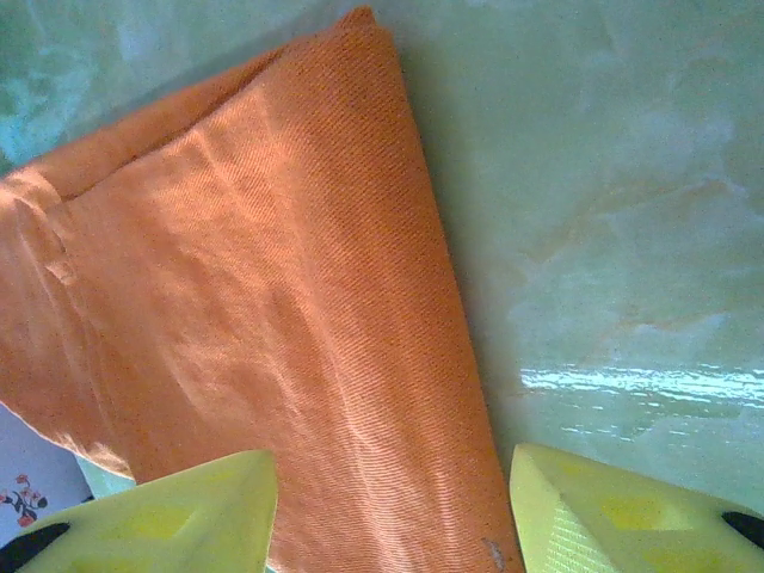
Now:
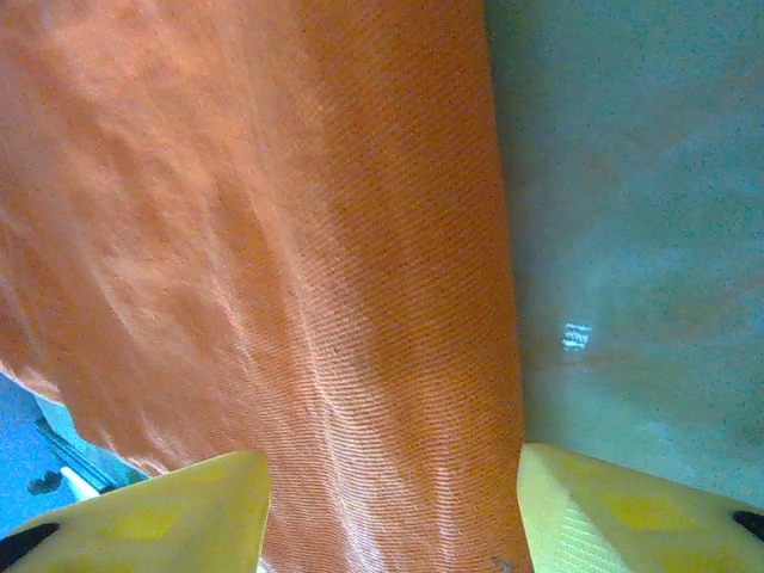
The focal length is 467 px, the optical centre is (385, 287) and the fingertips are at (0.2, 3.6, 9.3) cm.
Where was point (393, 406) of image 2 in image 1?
[402, 432]
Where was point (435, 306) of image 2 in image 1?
[422, 362]
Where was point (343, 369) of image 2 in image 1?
[367, 410]
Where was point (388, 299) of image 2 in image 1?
[393, 360]
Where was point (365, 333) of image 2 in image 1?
[380, 384]
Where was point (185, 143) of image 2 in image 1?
[247, 262]
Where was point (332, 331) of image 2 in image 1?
[358, 384]
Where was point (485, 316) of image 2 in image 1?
[455, 365]
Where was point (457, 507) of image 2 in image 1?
[453, 501]
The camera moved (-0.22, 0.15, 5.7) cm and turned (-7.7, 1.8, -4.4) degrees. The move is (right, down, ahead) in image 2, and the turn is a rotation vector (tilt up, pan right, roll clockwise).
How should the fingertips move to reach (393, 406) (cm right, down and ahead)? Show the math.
In image 1: (402, 432)
Lens distortion: small
With the camera's turn undone = (402, 432) rotated by (7.7, -1.8, 4.4) degrees = (379, 366)
Parallax in y = 366 - 406 = -40 px
Pixels from centre = 366 - 287 = 79 px
Depth = (focal length * move down - pixels from centre * move ahead) / parallax = (467 * 0.15 - 79 * 5.7) / (-40) = (70.05 - 450.3) / (-40) = -380.25 / (-40) = 9.5 cm
Right of the camera = (x - centre x) * depth / focal length = (393 - 385) * 9.5 / 467 = 0.2 cm
Down from the camera = (y - centre y) * depth / focal length = (406 - 287) * 9.5 / 467 = 2.4 cm
Offset = (right, down, depth) - fingertips = (0.2, 2.4, 9.5) - (0.2, 3.6, 9.3) = (0.0, -1.2, 0.2) cm
Is that point where the fingertips would close? maybe
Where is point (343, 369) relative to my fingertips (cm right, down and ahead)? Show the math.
In image 1: (367, 410)
Lens distortion: small
With the camera's turn undone = (367, 410) rotated by (7.7, -1.8, 4.4) degrees = (346, 343)
Parallax in y = 343 - 369 = -26 px
Pixels from centre = 343 - 287 = 56 px
Depth = (focal length * move down - pixels from centre * move ahead) / parallax = (467 * 0.15 - 56 * 5.7) / (-26) = (70.05 - 319.2) / (-26) = -249.15 / (-26) = 9.6 cm
Right of the camera = (x - centre x) * depth / focal length = (343 - 385) * 9.6 / 467 = -0.9 cm
Down from the camera = (y - centre y) * depth / focal length = (369 - 287) * 9.6 / 467 = 1.7 cm
Offset = (right, down, depth) - fingertips = (-0.9, 1.7, 9.6) - (0.2, 3.6, 9.3) = (-1.1, -1.9, 0.3) cm
Is that point where the fingertips would close? maybe
